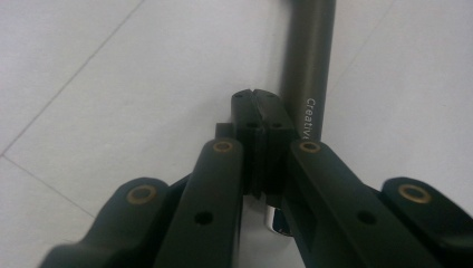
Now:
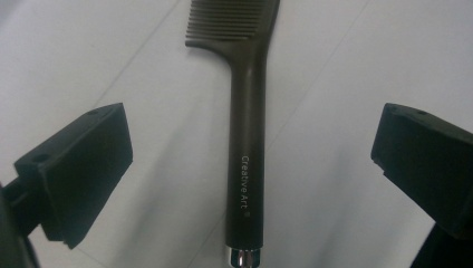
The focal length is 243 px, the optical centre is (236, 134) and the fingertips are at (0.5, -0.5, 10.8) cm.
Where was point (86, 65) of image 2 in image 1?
out of view
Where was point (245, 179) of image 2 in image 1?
[309, 125]
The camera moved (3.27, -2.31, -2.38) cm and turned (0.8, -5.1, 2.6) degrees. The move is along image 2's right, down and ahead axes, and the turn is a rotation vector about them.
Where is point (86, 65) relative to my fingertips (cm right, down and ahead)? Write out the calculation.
In image 1: out of view, so can't triangulate
Depth ≈ 13.2 cm
Right of the camera = (x - centre x) × depth / focal length = (86 - 236) × 13.2 / 243 = -8.1 cm
Down from the camera = (y - centre y) × depth / focal length = (65 - 134) × 13.2 / 243 = -3.7 cm
Offset = (right, down, depth) - fingertips = (-8.1, -3.7, 13.2) - (0.5, -0.5, 10.8) = (-8.6, -3.2, 2.4) cm
Is that point where the fingertips would close? no
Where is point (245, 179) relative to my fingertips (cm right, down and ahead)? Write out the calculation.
In image 1: (309, 125)
Lens distortion: small
Without the rotation = (309, 125) rotated by (-0.8, 5.1, -2.6) degrees = (333, 124)
Shift in x = 333 - 245 = 88 px
Pixels from centre = 333 - 236 = 97 px
Depth = (focal length × move right - pixels from centre × move ahead) / shift = (243 × 3.27 - 97 × (-2.38)) / 88 = (794.61 - (-230.86)) / 88 = 1025.47 / 88 = 11.7 cm
Right of the camera = (x - centre x) × depth / focal length = (245 - 236) × 11.7 / 243 = 0.4 cm
Down from the camera = (y - centre y) × depth / focal length = (179 - 134) × 11.7 / 243 = 2.2 cm
Offset = (right, down, depth) - fingertips = (0.4, 2.2, 11.7) - (0.5, -0.5, 10.8) = (-0.1, 2.7, 0.9) cm
Is that point where the fingertips would close? no
